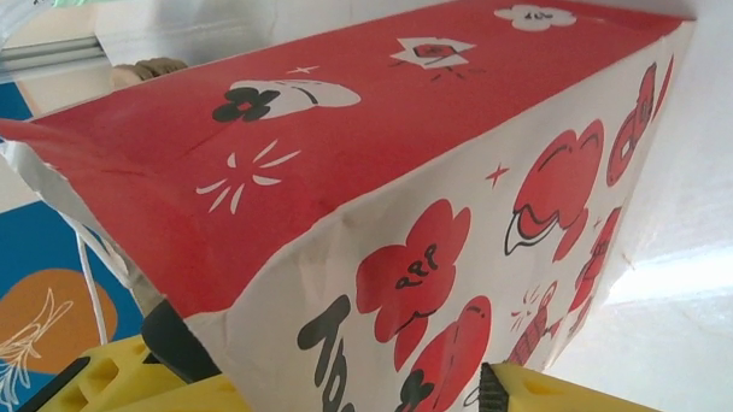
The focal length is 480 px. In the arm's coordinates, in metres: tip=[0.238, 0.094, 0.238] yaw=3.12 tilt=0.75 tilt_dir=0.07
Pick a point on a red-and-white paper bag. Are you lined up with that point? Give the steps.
Red-and-white paper bag: pixel (374, 209)
Where the gripper would land if lowered straight down: (697, 113)
Offset right in the image ≈ -0.013 m
Offset up in the image ≈ 0.032 m (measured parallel to the ground, though from here the point appears below the landing spot)
Image right, in the arm's axes = (cos(yaw), sin(yaw)) = (cos(3.12), sin(3.12)) = (-1.000, 0.022)
Image up, in the arm's axes = (-sin(yaw), cos(yaw)) = (-0.022, -1.000)
Move = offset right × image right + offset up × image up = -0.013 × (-1.000, 0.022) + 0.032 × (-0.022, -1.000) = (0.012, -0.032) m
Target = tip + move = (0.238, 0.094) + (0.012, -0.032) = (0.250, 0.062) m
Length of the move = √(0.012² + (-0.032)²) = 0.034 m
Lined up (within 0.02 m)? 0.034 ≥ 0.02, so no
